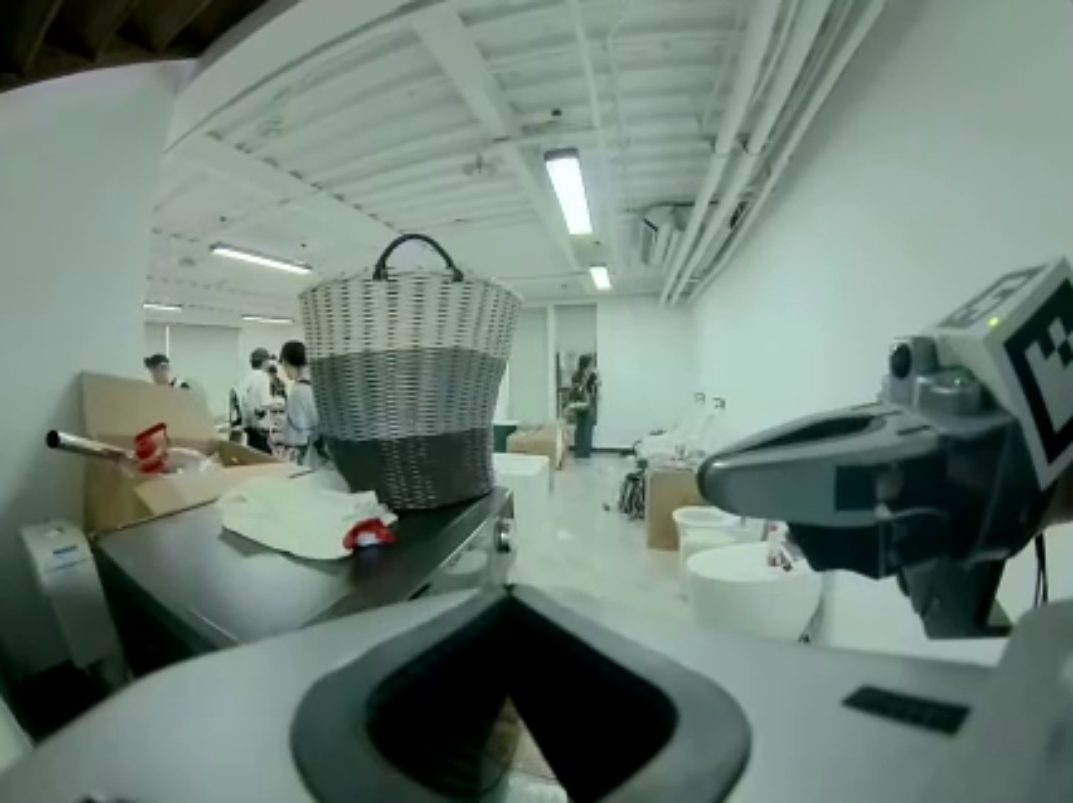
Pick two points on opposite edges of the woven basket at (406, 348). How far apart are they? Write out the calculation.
Real size: about 36.3 cm
Edges: (316, 389), (507, 356)
Apparent size = sqrt((507 - 316)^2 + (389 - 356)^2) = 194 px
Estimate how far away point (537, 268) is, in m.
4.65
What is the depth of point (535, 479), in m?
3.15
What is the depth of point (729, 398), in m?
3.30
